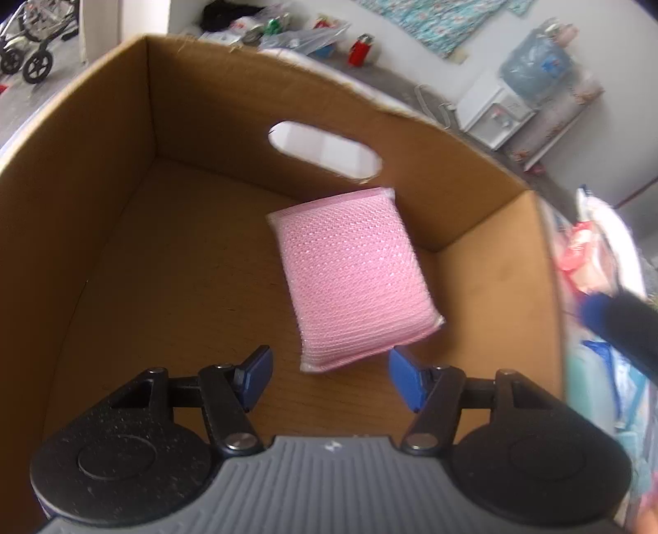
What's the pink cloth located at 360,293's width, in mm? Just the number.
86
what is distance of the cardboard box to the camera
Report lengths in mm. Just the number.
204
What's the depth of the pink cloth located at 360,293 in this frame, in mm? Just the number.
191
